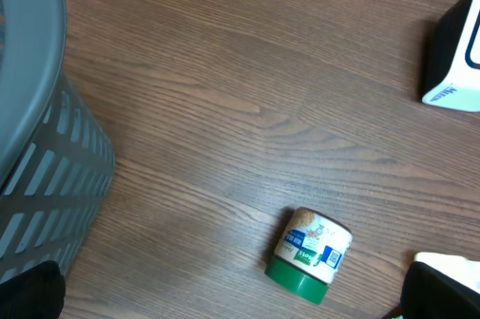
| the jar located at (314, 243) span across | 6.3 cm. |
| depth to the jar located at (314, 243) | 30.9 cm. |
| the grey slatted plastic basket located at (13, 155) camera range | 9.9 cm. |
